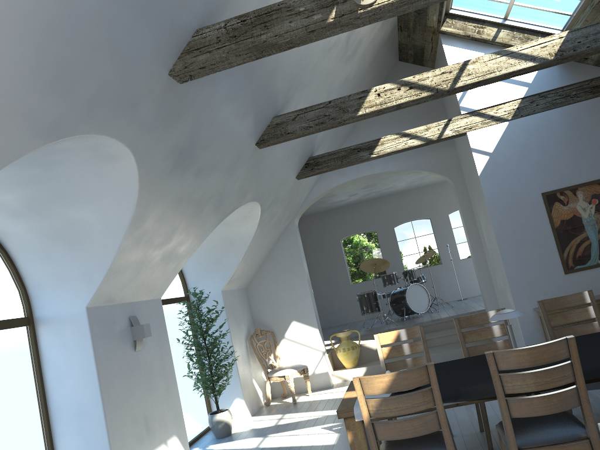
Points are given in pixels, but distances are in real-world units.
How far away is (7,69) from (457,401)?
9.99ft

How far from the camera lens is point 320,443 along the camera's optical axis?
5321 mm

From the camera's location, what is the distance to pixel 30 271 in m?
4.30

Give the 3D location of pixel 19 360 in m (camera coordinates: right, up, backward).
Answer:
(-2.23, -1.08, -4.13)

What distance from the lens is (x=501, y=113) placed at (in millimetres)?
6735

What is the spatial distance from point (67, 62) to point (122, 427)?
306 centimetres

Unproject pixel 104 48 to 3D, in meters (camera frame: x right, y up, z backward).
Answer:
(-1.04, 0.94, -2.76)

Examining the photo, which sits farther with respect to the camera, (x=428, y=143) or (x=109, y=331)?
(x=428, y=143)

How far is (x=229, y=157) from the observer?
16.2 ft

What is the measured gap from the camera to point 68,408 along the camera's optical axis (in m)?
4.22

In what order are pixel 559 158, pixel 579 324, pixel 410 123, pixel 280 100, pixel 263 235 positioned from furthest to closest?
pixel 410 123 > pixel 263 235 > pixel 559 158 > pixel 579 324 > pixel 280 100

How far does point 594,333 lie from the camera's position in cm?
398

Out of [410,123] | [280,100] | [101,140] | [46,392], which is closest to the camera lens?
[101,140]

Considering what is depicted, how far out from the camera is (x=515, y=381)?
2800 millimetres

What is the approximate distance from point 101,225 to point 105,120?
4.06 ft

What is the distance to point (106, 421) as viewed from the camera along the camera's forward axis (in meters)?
4.15

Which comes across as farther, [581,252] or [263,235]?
[263,235]

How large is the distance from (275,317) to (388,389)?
560 centimetres

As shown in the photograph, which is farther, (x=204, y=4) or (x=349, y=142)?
(x=349, y=142)

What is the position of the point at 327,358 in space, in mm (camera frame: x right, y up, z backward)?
(438, -2151, -8349)

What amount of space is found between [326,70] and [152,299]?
3114 millimetres

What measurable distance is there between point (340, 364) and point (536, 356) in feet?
20.8

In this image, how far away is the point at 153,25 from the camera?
2973 millimetres
